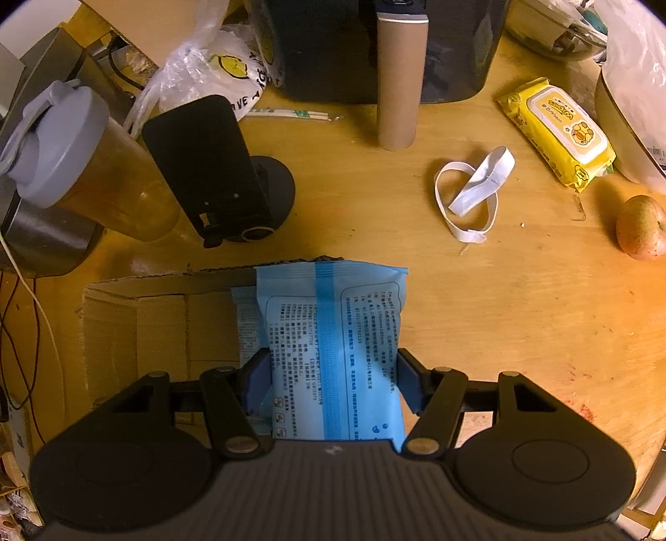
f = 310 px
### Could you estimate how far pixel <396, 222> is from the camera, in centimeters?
26.8 centimetres

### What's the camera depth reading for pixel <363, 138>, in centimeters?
28.5 centimetres

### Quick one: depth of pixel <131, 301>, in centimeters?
26.4 centimetres

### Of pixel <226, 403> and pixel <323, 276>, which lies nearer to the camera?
Pixel <226, 403>

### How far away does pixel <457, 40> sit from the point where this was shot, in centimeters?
19.0 centimetres

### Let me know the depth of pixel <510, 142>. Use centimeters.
27.2 centimetres

